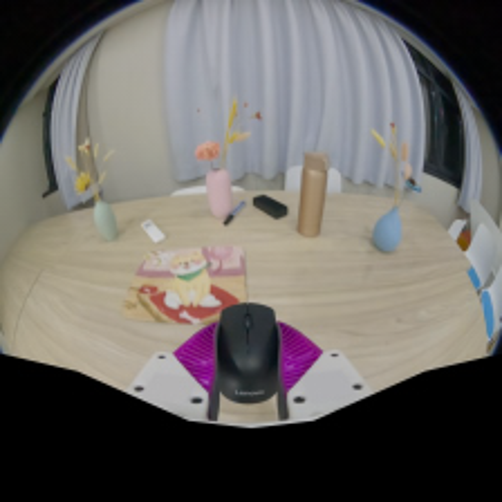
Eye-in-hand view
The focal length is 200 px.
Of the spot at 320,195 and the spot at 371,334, the spot at 371,334 is lower.
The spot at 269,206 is 3 cm above the table.
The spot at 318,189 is 14 cm above the table.
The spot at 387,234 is 6 cm above the table.
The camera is 30 cm above the table.
